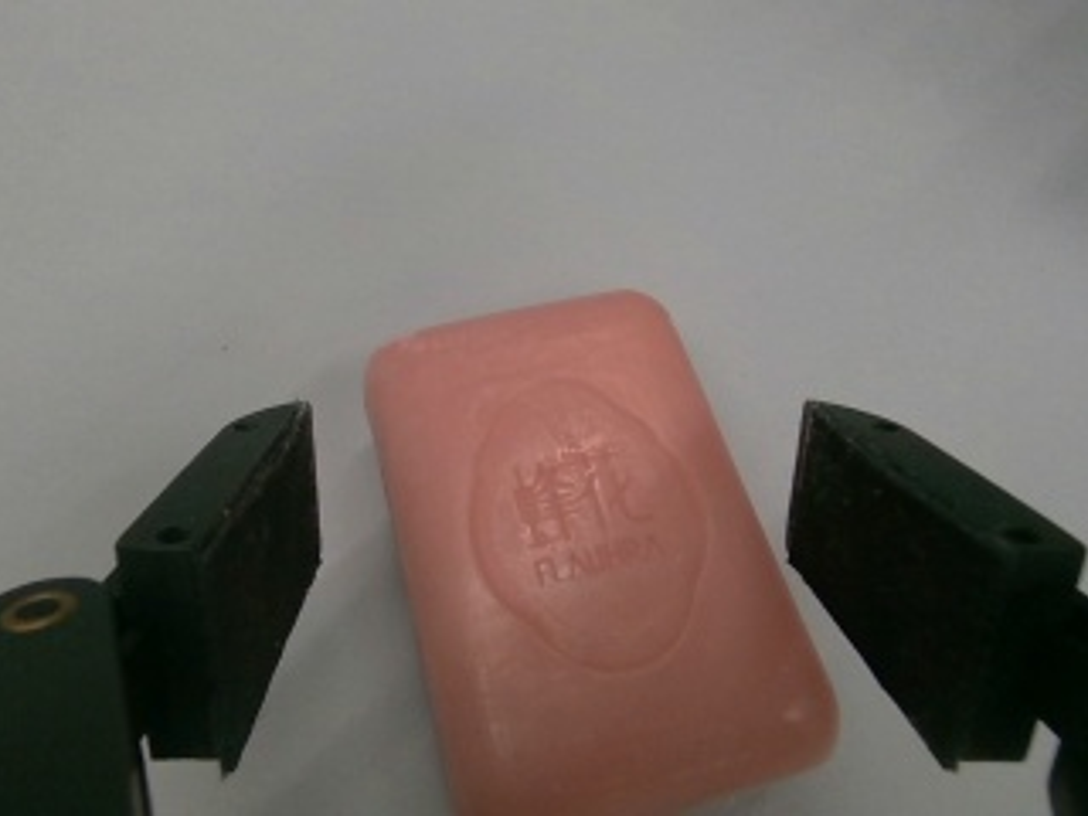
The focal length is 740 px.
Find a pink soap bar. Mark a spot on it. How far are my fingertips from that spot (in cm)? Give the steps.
Where the fingertips would meet: at (539, 457), depth ≈ 11.4 cm
Pink soap bar: at (627, 681), depth ≈ 9.6 cm
Ahead = object depth - fingertip depth = 9.6 - 11.4 = -1.8 cm
Right of the fingertips ≈ 1.0 cm
Down from the fingertips ≈ 2.8 cm
Total distance = √(ahead² + right² + down²) = √((-1.8)² + 1.0² + 2.8²) = 3.5 cm
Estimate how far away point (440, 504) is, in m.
0.11
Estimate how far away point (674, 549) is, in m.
0.10
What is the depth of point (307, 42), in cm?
19.0
